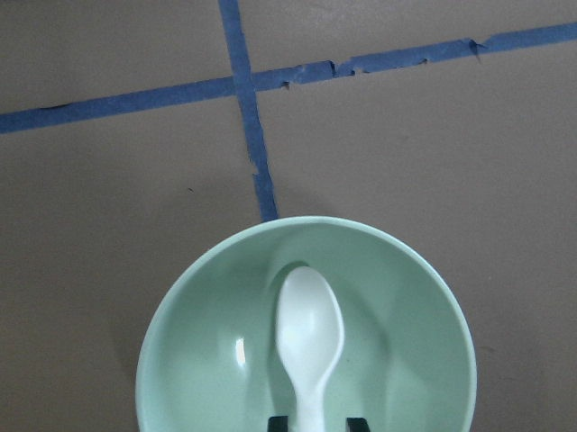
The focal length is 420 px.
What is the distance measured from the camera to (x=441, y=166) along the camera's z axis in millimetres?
226

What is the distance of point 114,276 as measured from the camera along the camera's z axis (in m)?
0.212

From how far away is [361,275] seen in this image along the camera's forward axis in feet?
0.668

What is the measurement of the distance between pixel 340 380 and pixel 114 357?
11.5 cm

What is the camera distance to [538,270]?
231 millimetres

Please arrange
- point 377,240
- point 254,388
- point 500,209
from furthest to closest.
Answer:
point 500,209 > point 254,388 > point 377,240

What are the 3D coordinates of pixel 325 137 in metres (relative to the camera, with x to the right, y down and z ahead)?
(0.019, -0.043, 0.221)

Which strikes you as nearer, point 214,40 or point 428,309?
point 428,309

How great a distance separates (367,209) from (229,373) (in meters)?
0.109

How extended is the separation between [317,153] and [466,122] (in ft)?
0.273

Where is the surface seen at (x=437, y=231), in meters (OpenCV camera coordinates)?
(0.080, 0.007, 0.226)

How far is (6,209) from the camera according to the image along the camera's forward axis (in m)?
0.208

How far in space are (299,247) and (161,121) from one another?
0.096 meters

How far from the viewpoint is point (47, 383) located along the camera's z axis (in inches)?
8.24

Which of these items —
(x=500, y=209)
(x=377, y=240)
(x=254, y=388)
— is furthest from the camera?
(x=500, y=209)

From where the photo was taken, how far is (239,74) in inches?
8.54

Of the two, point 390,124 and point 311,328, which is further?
point 390,124

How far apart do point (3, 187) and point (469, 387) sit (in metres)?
0.234

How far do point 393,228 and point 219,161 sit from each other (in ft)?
0.323

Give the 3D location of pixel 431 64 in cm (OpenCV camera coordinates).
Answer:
(7.7, -8.3, 22.5)

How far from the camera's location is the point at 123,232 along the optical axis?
212 mm

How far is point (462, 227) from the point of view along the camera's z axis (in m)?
0.227

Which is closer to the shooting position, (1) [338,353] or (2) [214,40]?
(1) [338,353]
